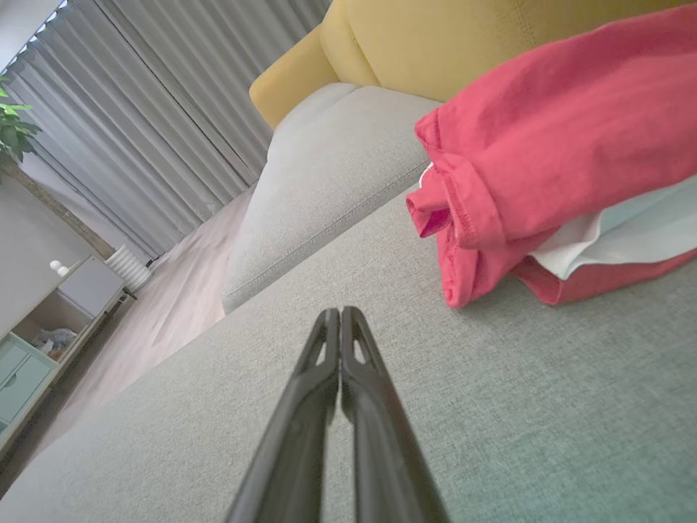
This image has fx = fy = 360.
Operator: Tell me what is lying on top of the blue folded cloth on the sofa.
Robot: The folded cloth on the sofa is red with some white, not blue, and nothing is lying on top of it.
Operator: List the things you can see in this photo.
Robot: I can see a sofa, folded fabric, curtains, a low cabinet, a potted plant, a wooden-look floor and the gripper's fingers.
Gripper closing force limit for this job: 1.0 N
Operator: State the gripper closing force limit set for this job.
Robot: 1.0 N
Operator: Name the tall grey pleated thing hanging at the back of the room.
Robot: A curtain.
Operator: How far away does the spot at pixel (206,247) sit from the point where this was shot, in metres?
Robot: 2.73 metres
